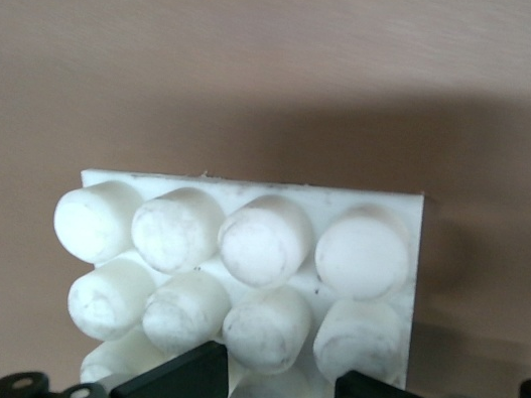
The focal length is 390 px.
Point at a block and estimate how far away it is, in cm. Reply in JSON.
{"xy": [343, 291], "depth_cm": 11.5}
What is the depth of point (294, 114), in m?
0.13
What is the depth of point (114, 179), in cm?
14.6
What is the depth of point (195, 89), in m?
0.14
